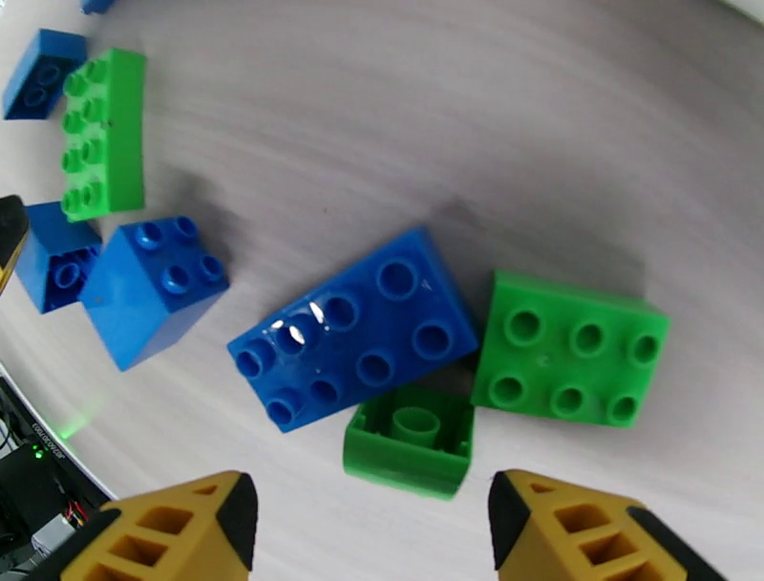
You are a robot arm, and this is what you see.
Operator: I'd like to know the width of the big blue brick near (388,321). A rough figure will do.
Robot: ~30 mm
Operator: The green lego brick near (571,354) is how far from the big blue brick near (388,321)? A rough figure will do.
Robot: ~44 mm
Operator: What depth does the camera see the small green brick near (410,437) at? A rough figure will do.
Robot: ~90 mm
Operator: Estimate the camera's range to the green lego brick near (571,354). A rough figure will do.
Robot: ~85 mm
